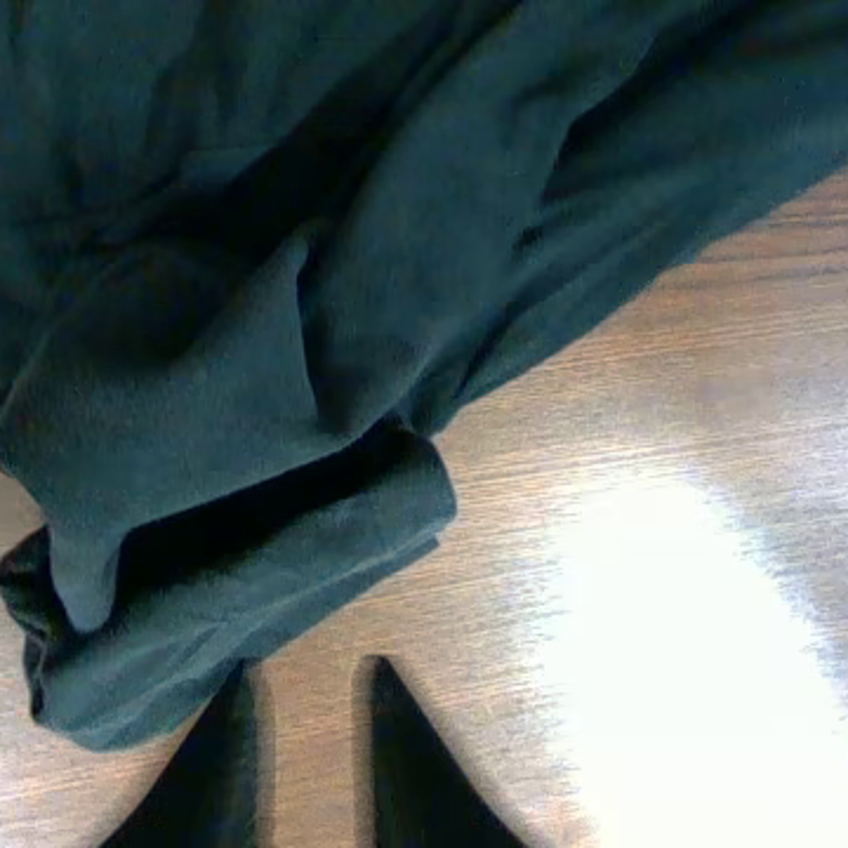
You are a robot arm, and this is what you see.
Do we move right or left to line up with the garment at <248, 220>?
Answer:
left
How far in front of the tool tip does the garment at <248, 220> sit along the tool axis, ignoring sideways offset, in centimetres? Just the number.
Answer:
21.7
